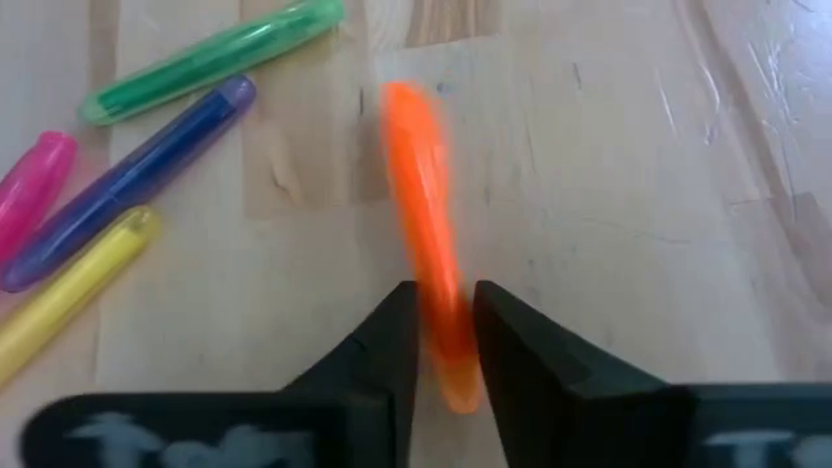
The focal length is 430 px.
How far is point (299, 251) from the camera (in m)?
0.12
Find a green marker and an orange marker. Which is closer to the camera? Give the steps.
Green marker: at (213, 59), depth ≈ 13.1 cm
Orange marker: at (428, 241), depth ≈ 10.7 cm
Comparison: 10.7 < 13.1
Answer: orange marker
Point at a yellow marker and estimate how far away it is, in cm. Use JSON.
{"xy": [72, 293], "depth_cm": 11.5}
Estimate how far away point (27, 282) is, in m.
0.12
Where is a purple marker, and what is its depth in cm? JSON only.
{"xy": [135, 176], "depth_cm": 12.2}
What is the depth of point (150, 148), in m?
0.12
